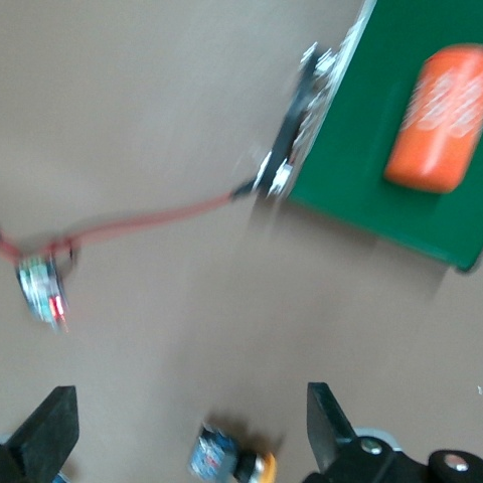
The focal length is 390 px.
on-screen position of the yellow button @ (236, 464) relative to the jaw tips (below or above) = Below
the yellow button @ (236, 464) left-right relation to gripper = Right
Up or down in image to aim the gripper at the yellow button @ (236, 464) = Down
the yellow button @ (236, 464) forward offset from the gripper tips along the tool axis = 18.6 cm
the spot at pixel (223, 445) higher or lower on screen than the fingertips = Lower
